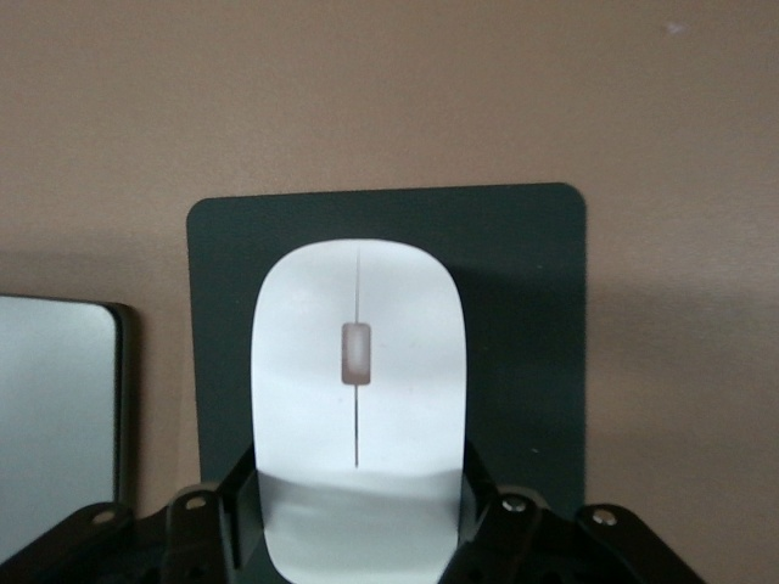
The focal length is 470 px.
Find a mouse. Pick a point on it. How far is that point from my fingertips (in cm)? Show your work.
Where the fingertips would meet: at (363, 475), depth ≈ 16.4 cm
Mouse: at (358, 327), depth ≈ 11.5 cm
Ahead = object depth - fingertip depth = 11.5 - 16.4 = -4.9 cm
Right of the fingertips ≈ 0.2 cm
Down from the fingertips ≈ -5.5 cm
Straight-line distance = sqrt(ahead^2 + right^2 + down^2) = sqrt((-4.9)^2 + 0.2^2 + (-5.5)^2) = 7.4 cm
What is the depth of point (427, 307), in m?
0.116
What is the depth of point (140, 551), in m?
0.104
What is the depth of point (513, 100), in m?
0.185
